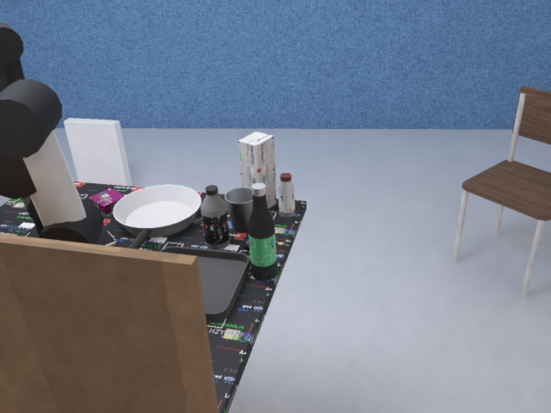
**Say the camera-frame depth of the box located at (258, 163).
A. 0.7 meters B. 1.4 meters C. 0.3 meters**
B

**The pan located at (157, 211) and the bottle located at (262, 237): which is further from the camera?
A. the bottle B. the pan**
B

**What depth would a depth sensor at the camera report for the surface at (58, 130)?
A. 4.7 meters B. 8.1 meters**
A

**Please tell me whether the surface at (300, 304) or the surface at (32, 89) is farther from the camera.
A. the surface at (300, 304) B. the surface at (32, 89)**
A

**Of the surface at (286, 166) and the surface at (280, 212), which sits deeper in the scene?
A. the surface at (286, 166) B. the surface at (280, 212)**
A

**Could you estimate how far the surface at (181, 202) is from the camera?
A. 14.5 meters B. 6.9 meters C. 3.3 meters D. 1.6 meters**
D

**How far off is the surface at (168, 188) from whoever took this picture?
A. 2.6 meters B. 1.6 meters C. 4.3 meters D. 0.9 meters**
B

